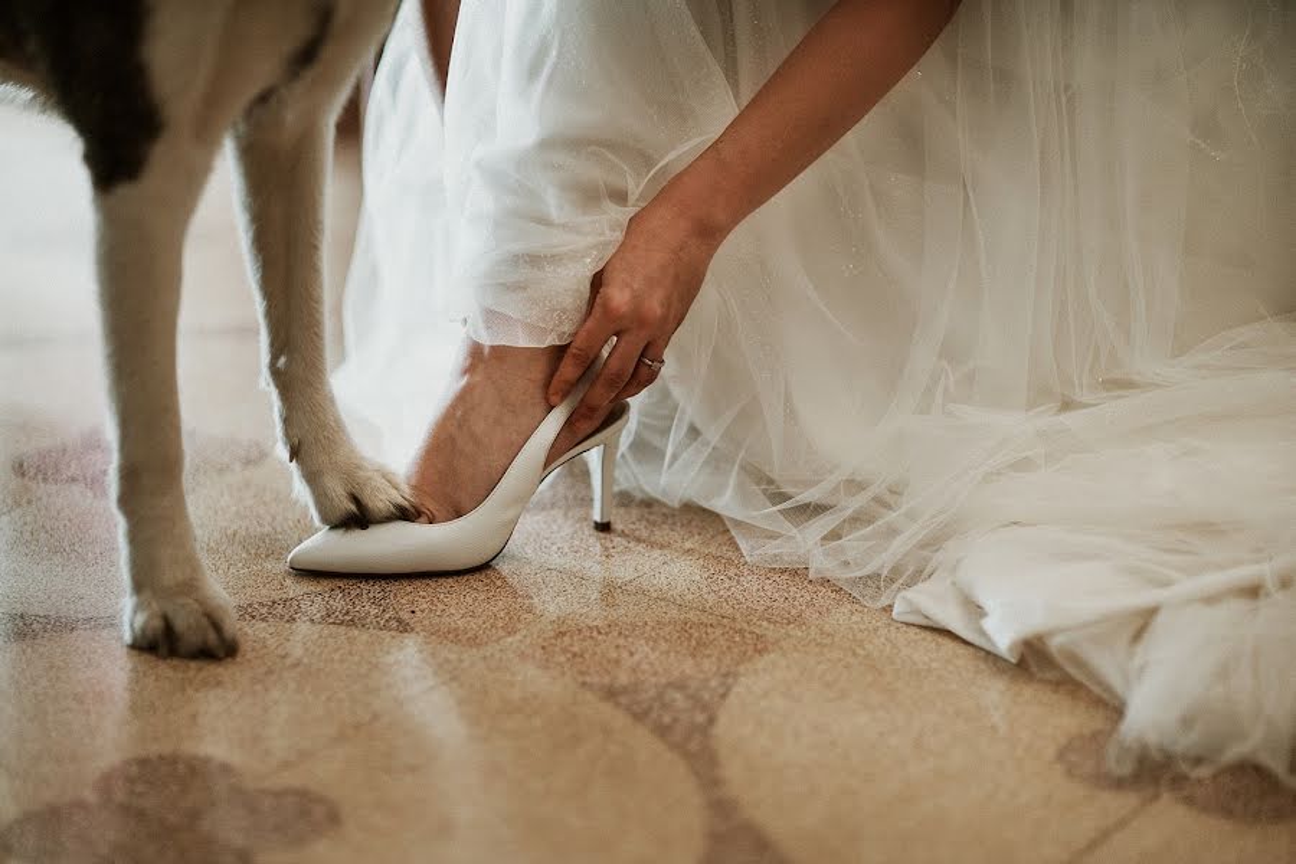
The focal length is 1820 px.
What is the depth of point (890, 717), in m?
0.971
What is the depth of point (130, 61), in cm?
91.1
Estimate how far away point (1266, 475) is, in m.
1.080
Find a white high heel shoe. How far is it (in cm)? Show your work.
Position in the image: (481, 520)
Edge pixels: (294, 569), (619, 442)
Apparent span = sqrt((619 - 294)**2 + (569 - 442)**2) = 349 px
True span ~ 21.5 cm
Distance from the camera = focal length * true span / apparent span = 1820 * 21.5 / 349 = 112.1 cm
